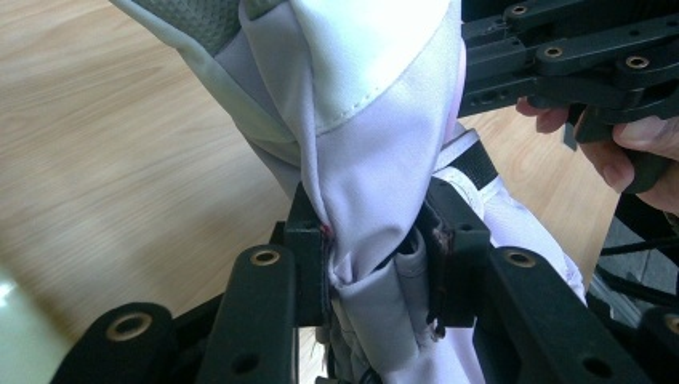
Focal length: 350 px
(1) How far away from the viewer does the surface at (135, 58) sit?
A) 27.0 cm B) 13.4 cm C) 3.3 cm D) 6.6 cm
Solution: A)
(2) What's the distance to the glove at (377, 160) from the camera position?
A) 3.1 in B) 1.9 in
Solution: A)
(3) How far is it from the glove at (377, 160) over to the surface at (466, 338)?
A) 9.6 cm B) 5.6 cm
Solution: B)
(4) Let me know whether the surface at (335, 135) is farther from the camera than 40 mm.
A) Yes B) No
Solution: A)
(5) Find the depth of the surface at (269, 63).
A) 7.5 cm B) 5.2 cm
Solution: A)
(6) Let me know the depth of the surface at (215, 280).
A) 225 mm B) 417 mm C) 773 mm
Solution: A)
